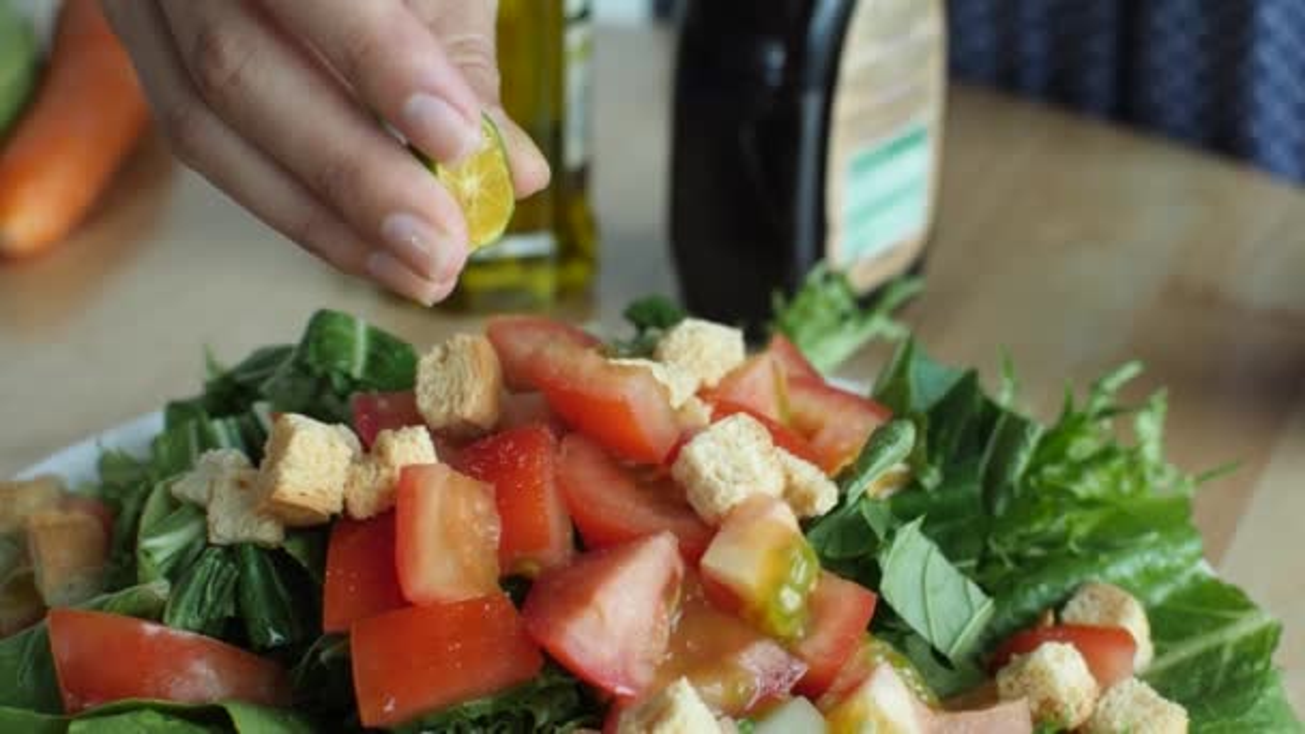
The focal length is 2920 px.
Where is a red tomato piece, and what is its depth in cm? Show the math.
Position in the image: (153, 664)
Edge pixels: (50, 649), (288, 683)
Span in pixels = √((288 - 50)² + (683 - 649)²) = 240 px
True span ≈ 4.4 cm
Depth = focal length · true span / span in pixels = 2920 · 4.4 / 240 = 53.5 cm
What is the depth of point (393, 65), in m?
0.49
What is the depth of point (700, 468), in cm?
53.3
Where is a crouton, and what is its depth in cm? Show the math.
Position in the image: (728, 466)
Edge pixels: (685, 492), (769, 441)
Span in pixels = √((769 - 685)² + (492 - 441)²) = 98 px
True span ≈ 1.8 cm
Depth = focal length · true span / span in pixels = 2920 · 1.8 / 98 = 53.6 cm
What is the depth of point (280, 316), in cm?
76.2
